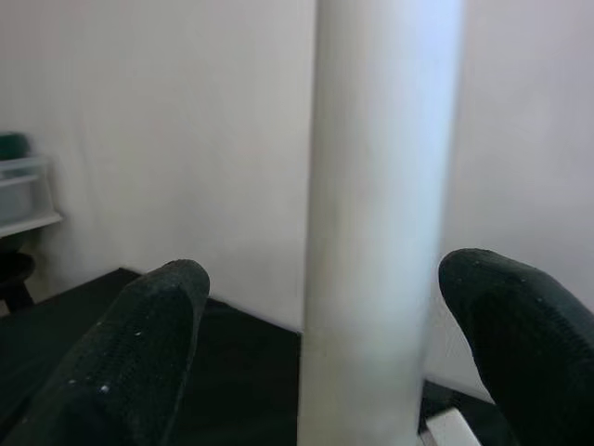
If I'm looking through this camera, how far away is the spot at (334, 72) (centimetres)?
The depth is 8.5 cm.
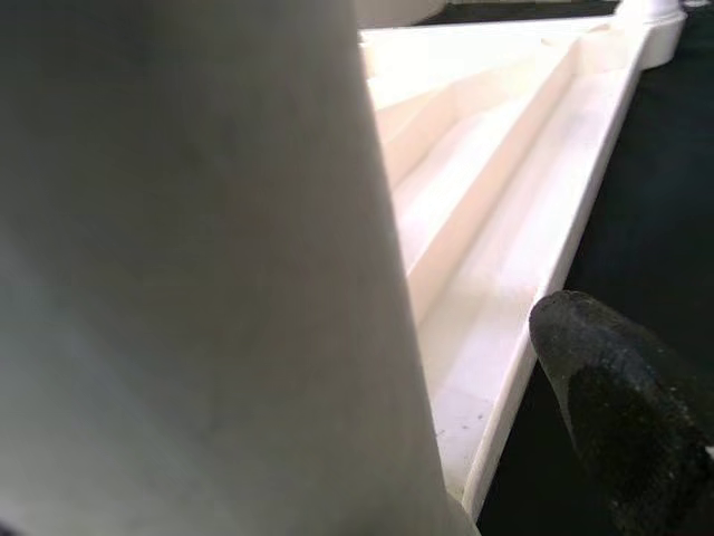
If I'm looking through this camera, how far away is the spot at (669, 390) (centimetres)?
The depth is 6.2 cm.
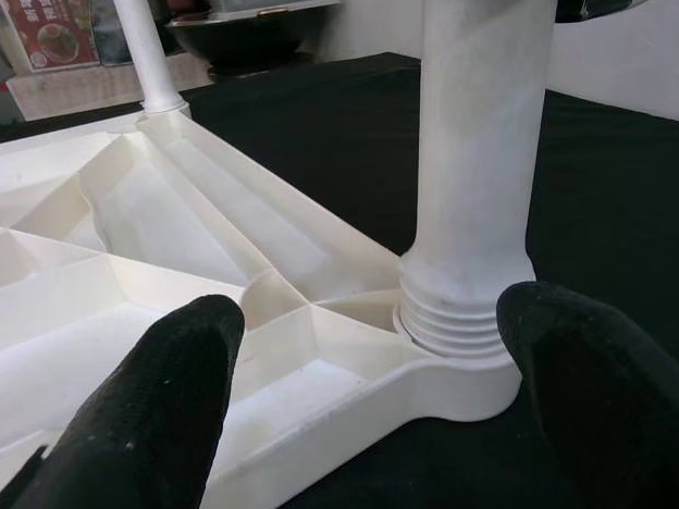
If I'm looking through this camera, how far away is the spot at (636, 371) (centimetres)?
The depth is 6.3 cm.
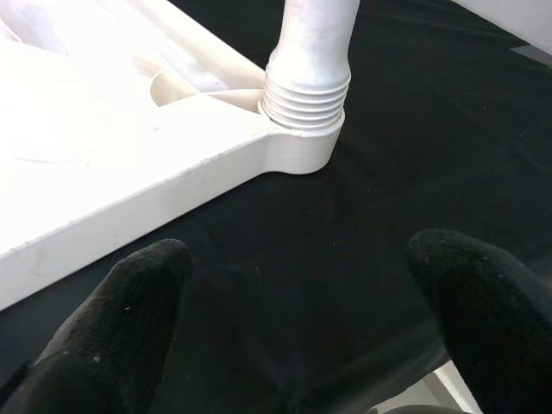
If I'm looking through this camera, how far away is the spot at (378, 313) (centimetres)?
The depth is 19.6 cm.
